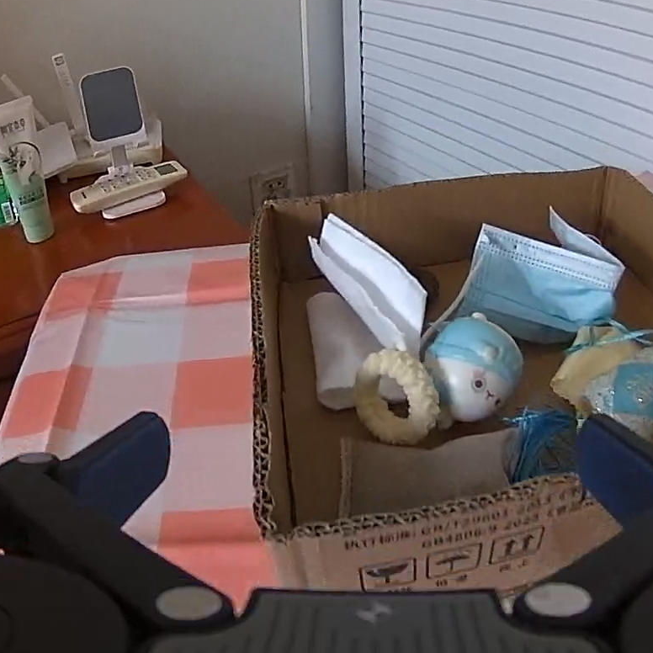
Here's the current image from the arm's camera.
| the small blue-capped plush doll at [479, 366] - width | 42mm |
| the blue face mask at [539, 290] range from camera | 352mm |
| the small blue-capped plush doll at [479, 366] depth estimate | 280mm |
| the orange-and-white checked tablecloth at [112, 345] depth estimate | 386mm |
| the orange-and-white checked tablecloth at [112, 345]–the small blue-capped plush doll at [479, 366] distance | 244mm |
| range to the pale tasselled sachet at [633, 387] | 286mm |
